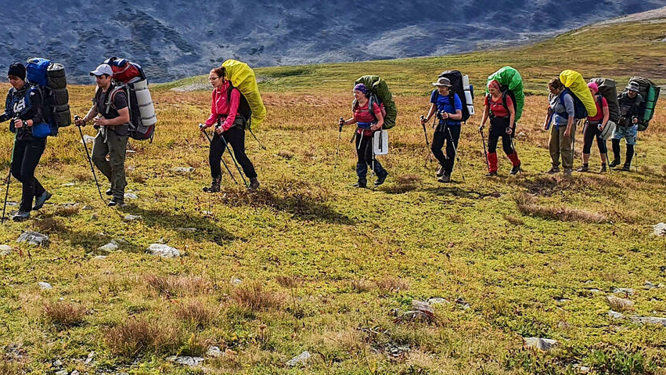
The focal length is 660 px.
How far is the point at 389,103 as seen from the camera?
17657mm

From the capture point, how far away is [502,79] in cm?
1952

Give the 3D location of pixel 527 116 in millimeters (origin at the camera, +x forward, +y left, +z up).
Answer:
(40715, -11084, 4293)

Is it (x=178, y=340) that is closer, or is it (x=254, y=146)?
(x=178, y=340)

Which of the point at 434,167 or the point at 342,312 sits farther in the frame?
the point at 434,167

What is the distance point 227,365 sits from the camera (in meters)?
7.23

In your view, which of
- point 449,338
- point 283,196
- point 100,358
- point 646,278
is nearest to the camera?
point 100,358

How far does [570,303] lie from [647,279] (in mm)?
2240

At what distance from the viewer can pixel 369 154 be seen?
18441 millimetres

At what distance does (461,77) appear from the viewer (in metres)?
19.5

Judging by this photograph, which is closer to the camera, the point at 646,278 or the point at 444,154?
the point at 646,278

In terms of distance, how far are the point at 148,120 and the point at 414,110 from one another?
28.7 m

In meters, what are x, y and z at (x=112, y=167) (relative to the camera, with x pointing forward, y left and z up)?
(13.96, 4.88, 0.40)

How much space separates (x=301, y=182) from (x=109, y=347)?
11.5 metres

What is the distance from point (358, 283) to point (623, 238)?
265 inches

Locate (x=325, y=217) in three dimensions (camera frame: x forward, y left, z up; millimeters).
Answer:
(14776, 233, -634)

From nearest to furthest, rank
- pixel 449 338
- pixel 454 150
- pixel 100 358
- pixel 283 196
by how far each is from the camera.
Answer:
1. pixel 100 358
2. pixel 449 338
3. pixel 283 196
4. pixel 454 150

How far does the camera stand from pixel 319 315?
8.86 m

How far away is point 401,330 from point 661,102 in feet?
186

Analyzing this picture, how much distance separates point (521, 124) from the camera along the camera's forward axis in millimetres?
36311

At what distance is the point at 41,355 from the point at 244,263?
448cm

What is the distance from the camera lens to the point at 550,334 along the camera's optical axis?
9060mm

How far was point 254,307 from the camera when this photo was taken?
29.3 ft
